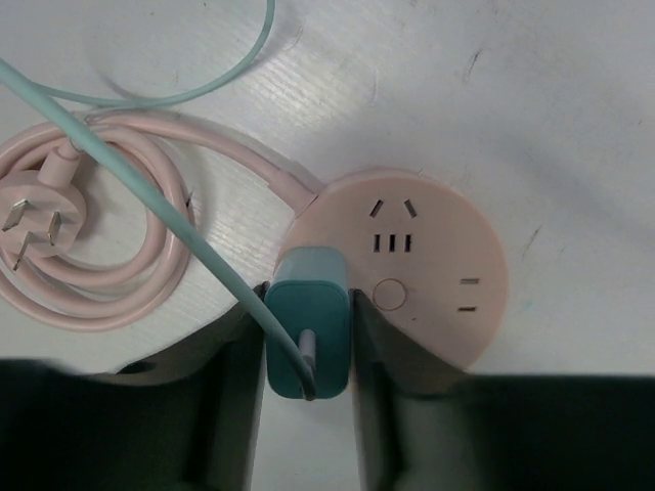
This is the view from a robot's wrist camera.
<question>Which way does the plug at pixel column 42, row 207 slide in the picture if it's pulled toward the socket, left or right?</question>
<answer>right</answer>
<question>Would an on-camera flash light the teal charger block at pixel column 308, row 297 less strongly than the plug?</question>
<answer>no</answer>
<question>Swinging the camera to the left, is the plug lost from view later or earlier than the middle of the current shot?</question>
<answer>later</answer>
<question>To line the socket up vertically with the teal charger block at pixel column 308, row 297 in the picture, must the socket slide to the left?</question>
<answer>yes</answer>
